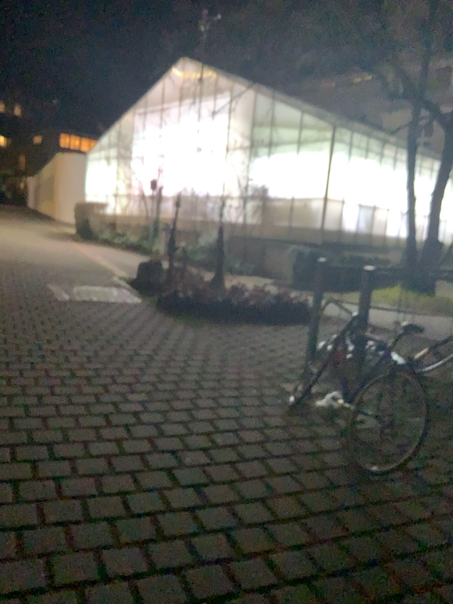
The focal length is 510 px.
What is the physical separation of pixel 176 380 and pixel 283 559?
230 cm

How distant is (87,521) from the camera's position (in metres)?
2.30

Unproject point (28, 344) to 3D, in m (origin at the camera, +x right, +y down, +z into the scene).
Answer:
(-1.85, 0.46, 4.78)

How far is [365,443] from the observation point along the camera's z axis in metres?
3.50

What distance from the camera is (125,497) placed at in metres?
2.51

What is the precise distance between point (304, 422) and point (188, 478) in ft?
4.11

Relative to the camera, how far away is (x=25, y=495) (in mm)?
2434

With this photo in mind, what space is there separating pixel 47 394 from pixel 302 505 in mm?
2020

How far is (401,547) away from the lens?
241 centimetres

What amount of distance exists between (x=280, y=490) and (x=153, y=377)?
187 cm

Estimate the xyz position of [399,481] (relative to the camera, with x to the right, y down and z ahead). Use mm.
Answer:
(1035, 1112, 3045)

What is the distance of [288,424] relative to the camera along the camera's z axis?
144 inches

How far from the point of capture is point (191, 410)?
3.74m

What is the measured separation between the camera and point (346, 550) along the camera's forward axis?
2348mm

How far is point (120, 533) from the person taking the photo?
2.25 meters

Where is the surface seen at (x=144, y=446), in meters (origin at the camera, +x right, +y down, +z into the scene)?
(-0.49, 0.91, 3.08)
